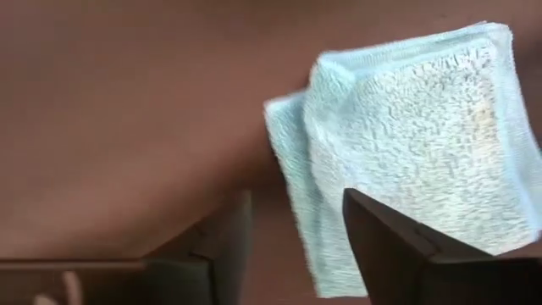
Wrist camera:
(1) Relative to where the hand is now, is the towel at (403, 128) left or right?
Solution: right
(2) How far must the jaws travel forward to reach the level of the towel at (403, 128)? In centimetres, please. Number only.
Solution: 7.9
